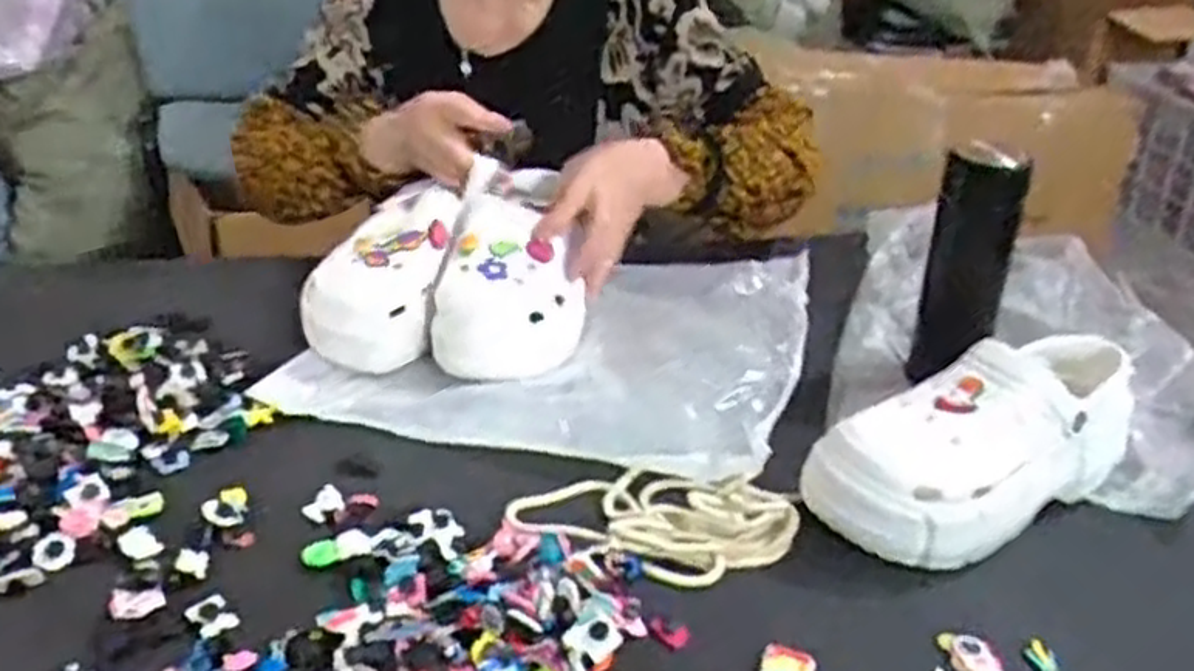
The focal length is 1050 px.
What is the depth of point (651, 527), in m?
0.675
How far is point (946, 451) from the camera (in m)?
0.659
